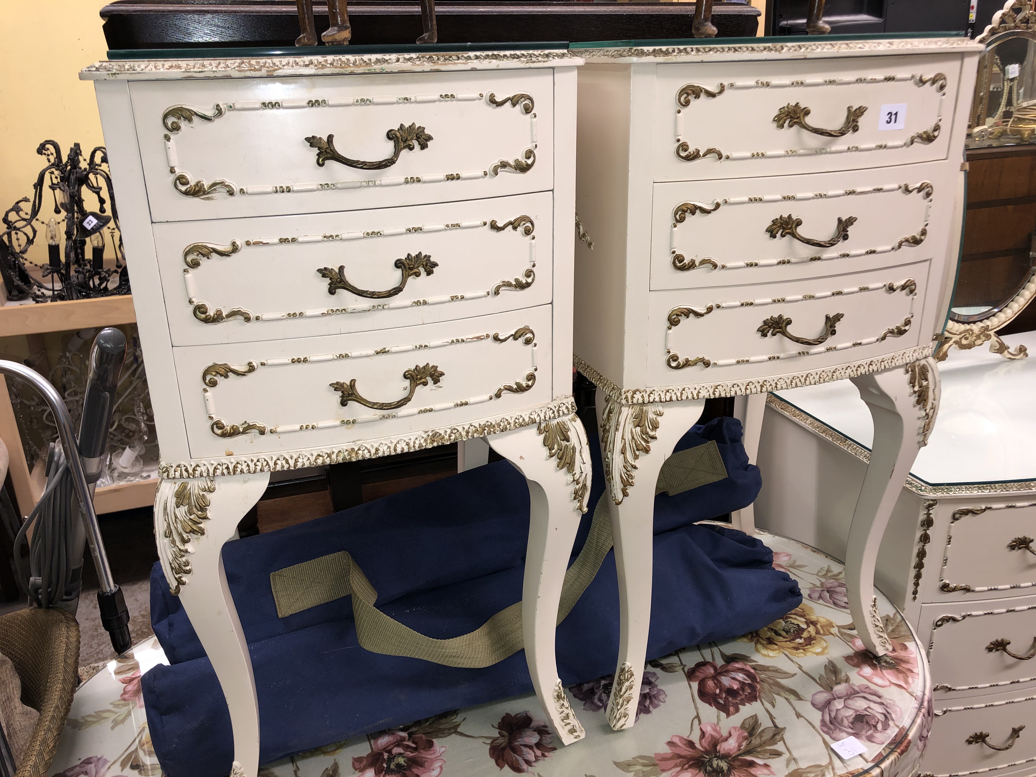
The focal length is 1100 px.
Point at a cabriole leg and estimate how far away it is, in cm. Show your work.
Location: (634, 525)
Endpoints: (622, 727), (643, 407)
Size in the image = sqrt((643 - 622)^2 + (727 - 407)^2) = 321 px
True size: about 31.3 cm
Distance from the camera = focal length * true size / size in the image = 1100 * 31.3 / 321 = 107.3 cm
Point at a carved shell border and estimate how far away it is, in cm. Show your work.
Location: (367, 445)
Endpoints: (158, 477), (575, 408)
Size in the image = sqrt((575 - 158)^2 + (477 - 408)^2) = 423 px
True size: about 36.4 cm
Distance from the camera = focal length * true size / size in the image = 1100 * 36.4 / 423 = 94.7 cm
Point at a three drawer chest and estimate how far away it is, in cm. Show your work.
Location: (766, 260)
Endpoints: (626, 726), (817, 43)
Size in the image = sqrt((817 - 626)^2 + (726 - 43)^2) = 709 px
True size: about 65.8 cm
Distance from the camera = focal length * true size / size in the image = 1100 * 65.8 / 709 = 102.1 cm
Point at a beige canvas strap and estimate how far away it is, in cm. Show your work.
Location: (499, 625)
Endpoints: (279, 616), (723, 475)
Size in the image = sqrt((723 - 279)^2 + (616 - 475)^2) = 466 px
True size: about 50.1 cm
Distance from the camera = focal length * true size / size in the image = 1100 * 50.1 / 466 = 118.3 cm
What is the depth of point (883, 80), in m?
0.991
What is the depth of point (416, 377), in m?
0.945
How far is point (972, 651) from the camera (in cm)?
132.1
